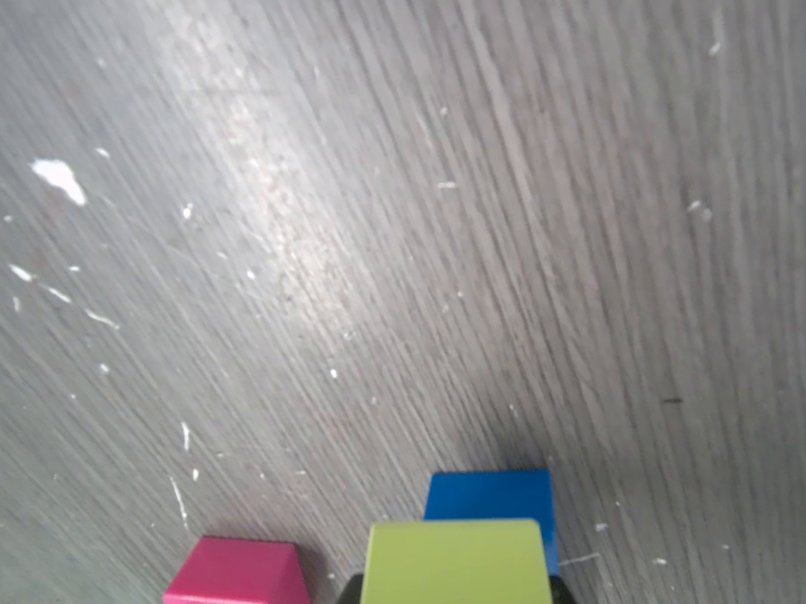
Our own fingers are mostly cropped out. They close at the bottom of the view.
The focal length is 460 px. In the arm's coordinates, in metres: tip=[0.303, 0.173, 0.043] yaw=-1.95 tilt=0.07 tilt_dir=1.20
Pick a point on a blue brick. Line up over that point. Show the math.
Blue brick: at (488, 493)
Where the gripper would land: (471, 598)
Error right in the image ≈ 0.003 m
Error up in the image ≈ 0.001 m
Image right, in the arm's axes = (cos(yaw), sin(yaw)) = (cos(-1.95), sin(-1.95)) = (-0.370, -0.929)
Image up, in the arm's axes = (-sin(yaw), cos(yaw)) = (0.929, -0.370)
Move = error right × image right + error up × image up = 0.003 × (-0.370, -0.929) + 0.001 × (0.929, -0.370) = (0.000, -0.003) m
Goal = tip + move = (0.303, 0.173) + (0.000, -0.003) = (0.303, 0.170) m
Length of the move = √(0.000² + (-0.003)²) = 0.003 m
Lined up before moving (within 0.02 m)? 0.003 < 0.02, so yes
